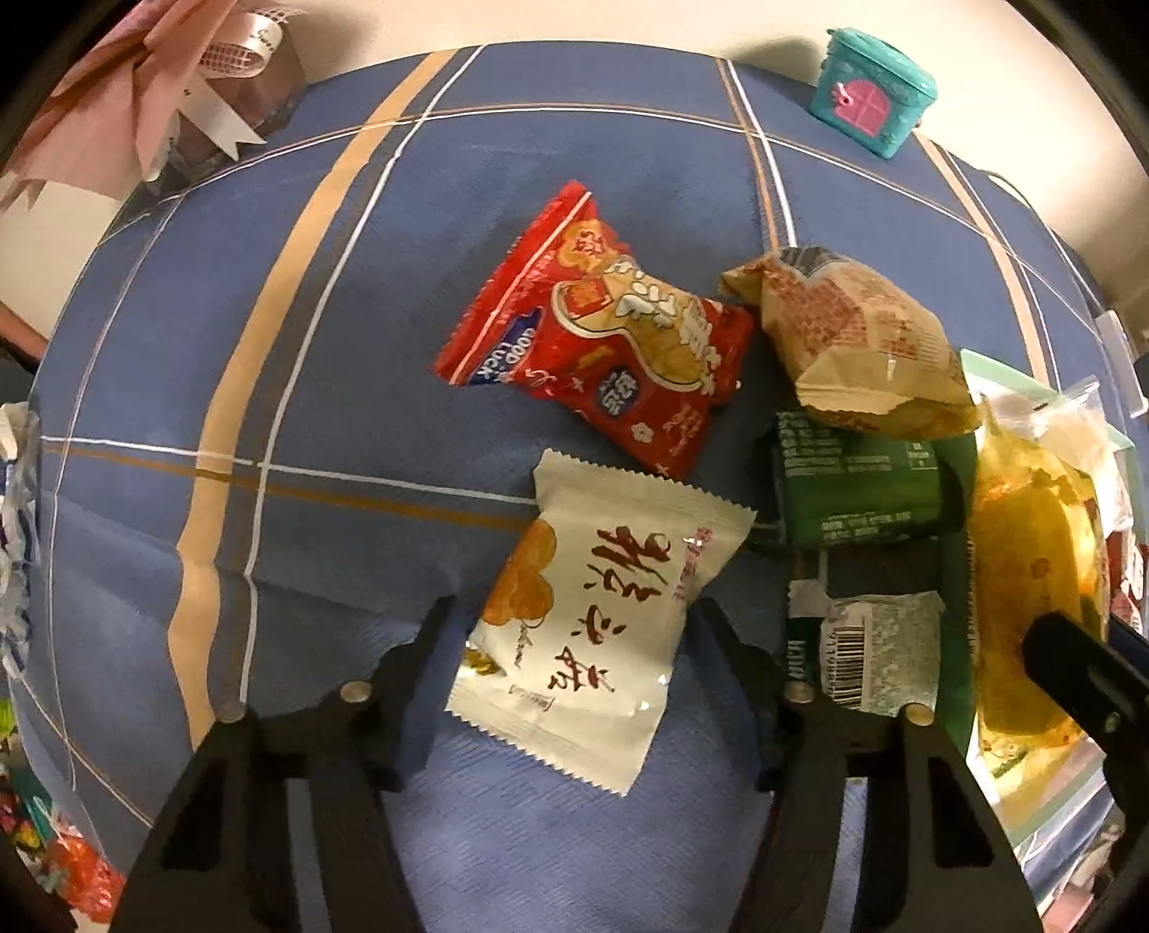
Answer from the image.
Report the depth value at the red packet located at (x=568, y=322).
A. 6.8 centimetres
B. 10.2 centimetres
B.
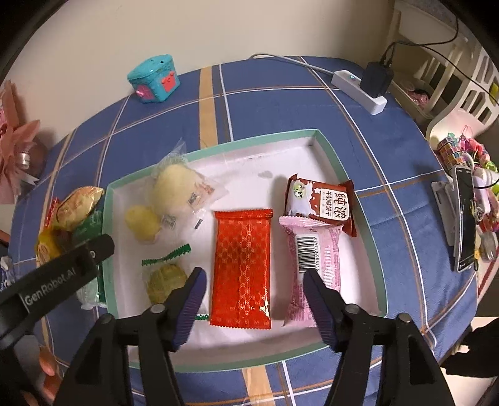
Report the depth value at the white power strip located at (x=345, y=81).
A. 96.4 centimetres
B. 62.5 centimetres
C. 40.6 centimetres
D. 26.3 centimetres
D.
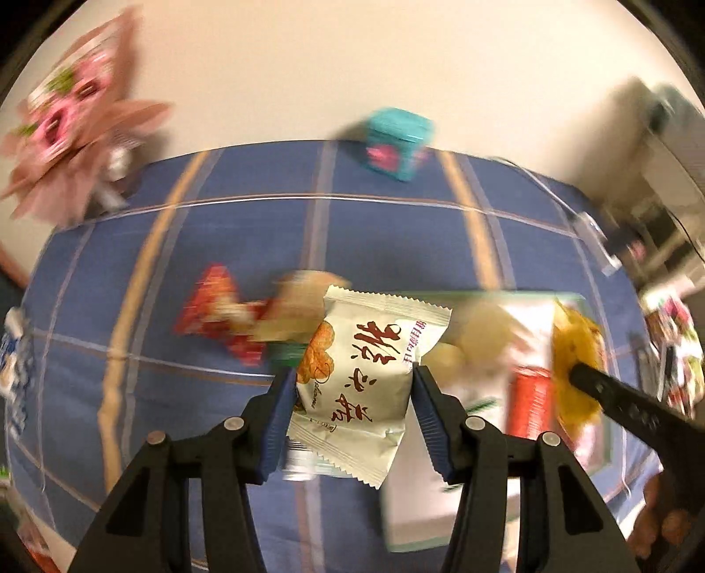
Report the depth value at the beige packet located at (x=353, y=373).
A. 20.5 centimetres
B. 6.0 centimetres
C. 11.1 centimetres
C.
